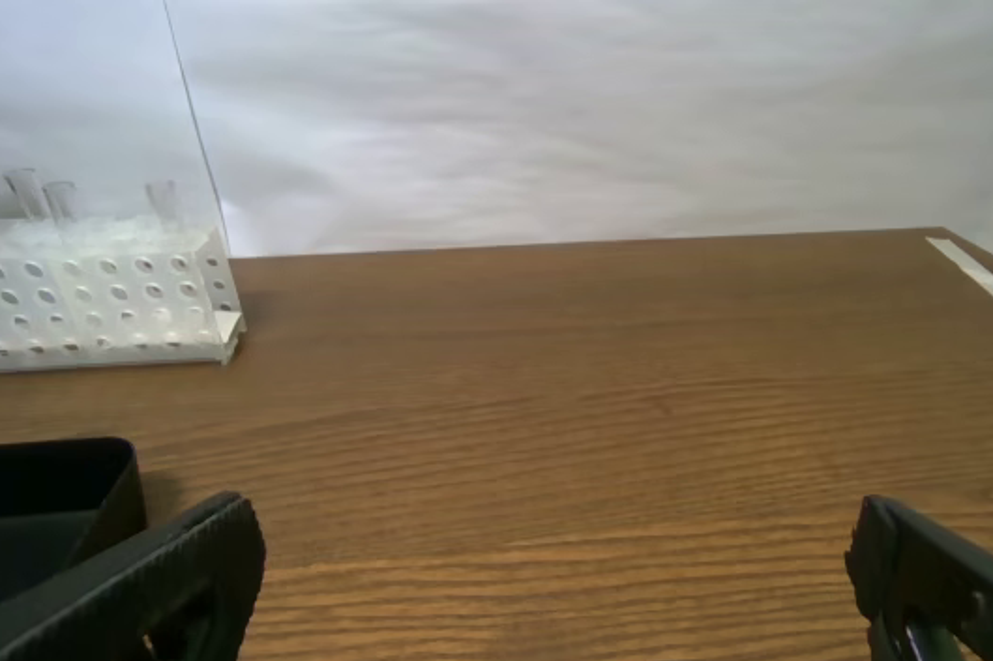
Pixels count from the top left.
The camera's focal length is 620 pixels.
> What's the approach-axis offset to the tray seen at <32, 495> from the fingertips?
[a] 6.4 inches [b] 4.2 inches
[a]
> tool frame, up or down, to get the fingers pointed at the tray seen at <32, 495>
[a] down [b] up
[a]
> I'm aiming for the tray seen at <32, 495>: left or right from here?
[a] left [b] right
[a]
